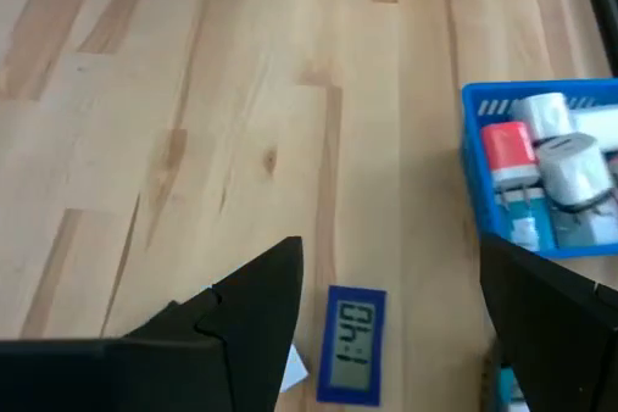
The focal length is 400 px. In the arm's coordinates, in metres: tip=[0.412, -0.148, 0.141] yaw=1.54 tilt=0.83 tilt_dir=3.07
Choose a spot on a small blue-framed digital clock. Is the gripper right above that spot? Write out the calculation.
Small blue-framed digital clock: at (349, 371)
Going straight down, the gripper lands at: (370, 327)
Gap right in the picture ≈ -0.011 m
Gap up in the picture ≈ -0.022 m
Picture right, in the arm's axes = (cos(yaw), sin(yaw)) = (cos(1.54), sin(1.54)) = (0.031, 1.000)
Picture up, in the arm's axes = (-sin(yaw), cos(yaw)) = (-1.000, 0.031)
Move = gap right × picture right + gap up × picture up = -0.011 × (0.031, 1.000) + (-0.022) × (-1.000, 0.031) = (0.022, -0.012) m
Goal = tip + move = (0.412, -0.148) + (0.022, -0.012) = (0.434, -0.160) m
Length of the move = √(0.022² + (-0.012)²) = 0.025 m
Lined up (within 0.02 m)? 0.025 ≥ 0.02, so no
